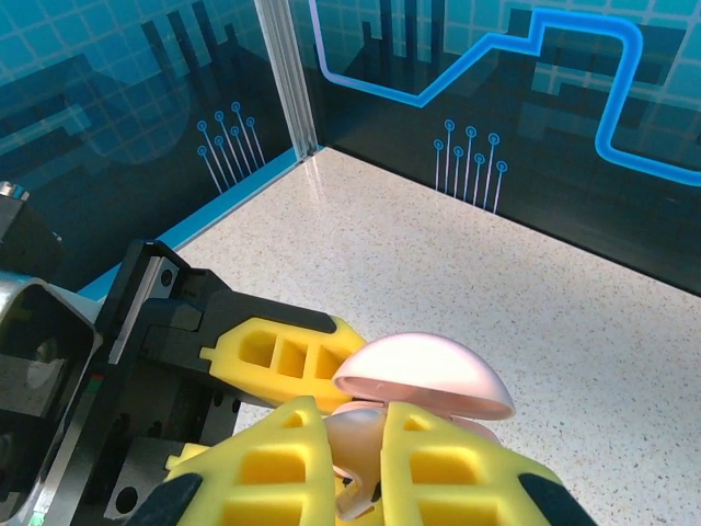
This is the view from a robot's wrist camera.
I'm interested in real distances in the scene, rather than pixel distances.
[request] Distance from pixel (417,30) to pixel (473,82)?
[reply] Around 4.2 inches
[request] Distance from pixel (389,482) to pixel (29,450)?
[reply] Around 3.5 inches
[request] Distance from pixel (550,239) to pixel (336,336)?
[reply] Around 23.0 inches
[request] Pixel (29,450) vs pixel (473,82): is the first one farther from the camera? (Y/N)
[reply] N
